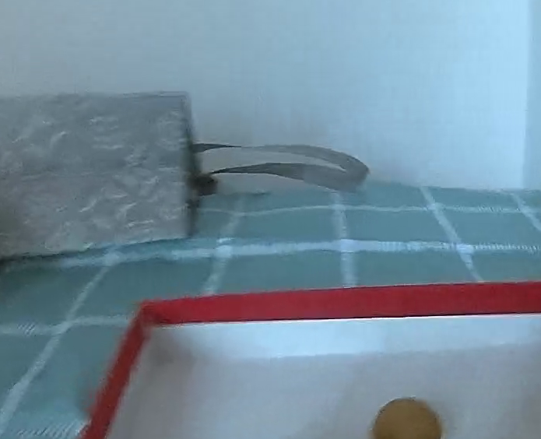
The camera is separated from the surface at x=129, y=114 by 446 millimeters.
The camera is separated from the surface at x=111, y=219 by 454 millimeters.
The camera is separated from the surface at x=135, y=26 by 721 millimeters.
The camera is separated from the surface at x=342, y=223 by 493 millimeters.
